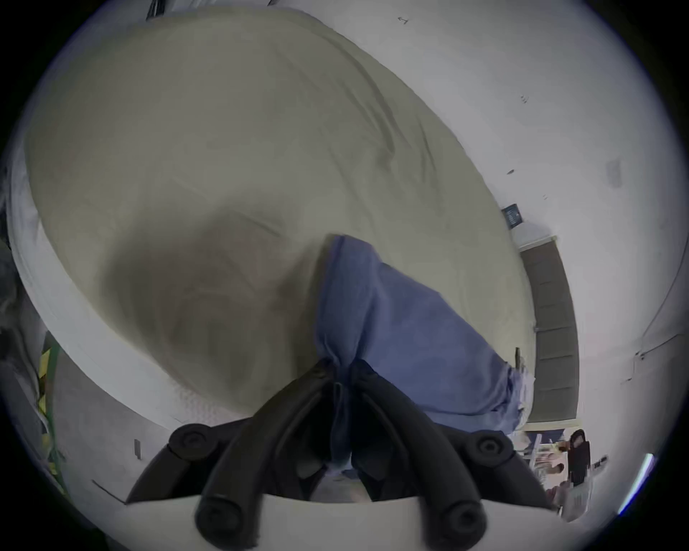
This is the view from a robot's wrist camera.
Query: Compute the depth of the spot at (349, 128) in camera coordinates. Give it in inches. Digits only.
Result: 8.1
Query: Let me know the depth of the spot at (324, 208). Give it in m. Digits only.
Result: 0.165
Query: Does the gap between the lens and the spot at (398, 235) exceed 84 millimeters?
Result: Yes.
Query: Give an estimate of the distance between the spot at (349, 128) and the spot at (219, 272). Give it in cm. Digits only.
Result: 21.8
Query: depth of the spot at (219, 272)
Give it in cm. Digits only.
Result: 11.2
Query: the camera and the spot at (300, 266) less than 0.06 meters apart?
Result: No.
